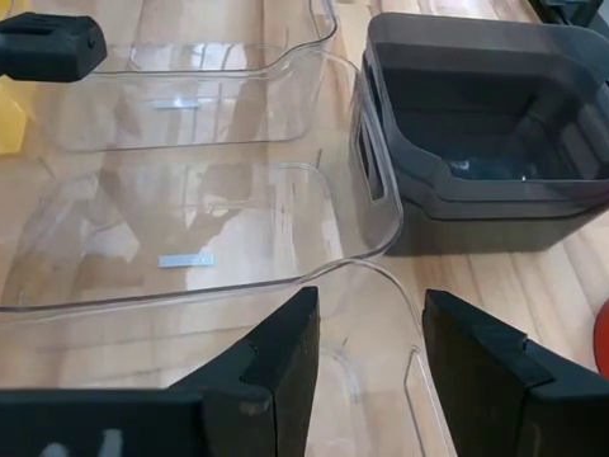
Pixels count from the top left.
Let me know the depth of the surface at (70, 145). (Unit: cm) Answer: About 36.5cm from the camera.
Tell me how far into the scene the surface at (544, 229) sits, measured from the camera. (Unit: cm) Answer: 29.7cm.
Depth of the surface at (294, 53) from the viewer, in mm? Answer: Roughly 461mm.
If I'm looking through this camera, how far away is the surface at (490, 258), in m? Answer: That's 0.332m.
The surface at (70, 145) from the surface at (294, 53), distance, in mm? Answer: Best guess: 245mm.
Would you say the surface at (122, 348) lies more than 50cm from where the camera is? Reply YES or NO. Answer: NO
